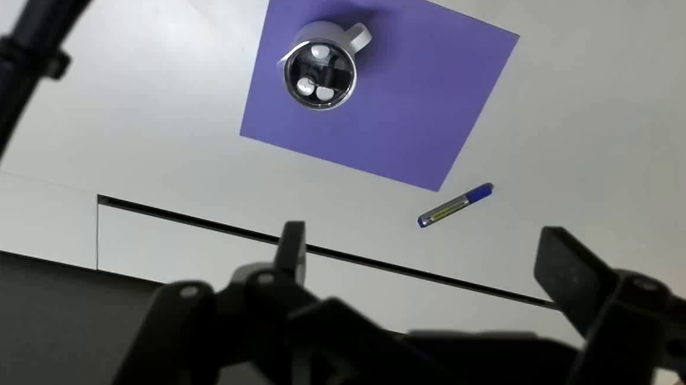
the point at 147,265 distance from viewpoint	79.1 centimetres
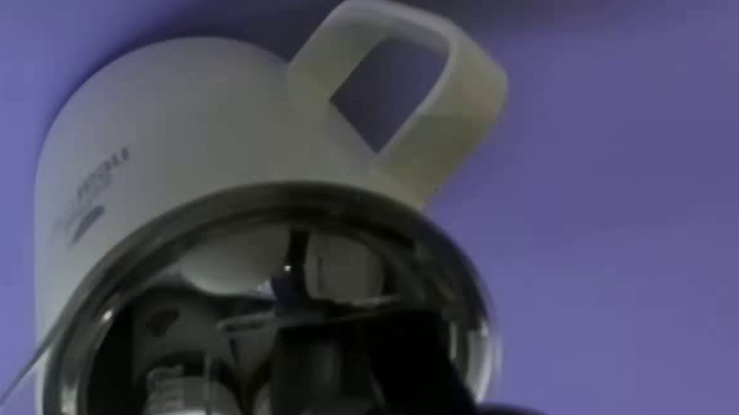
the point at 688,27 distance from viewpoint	28.2 centimetres
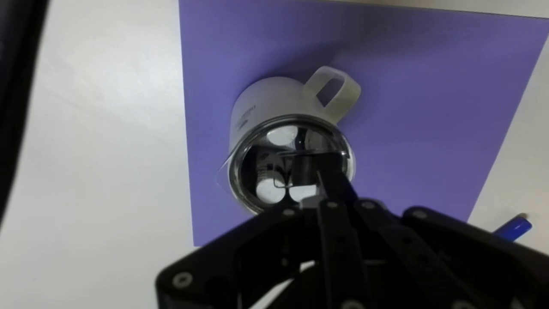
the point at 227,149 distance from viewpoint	30.4 centimetres
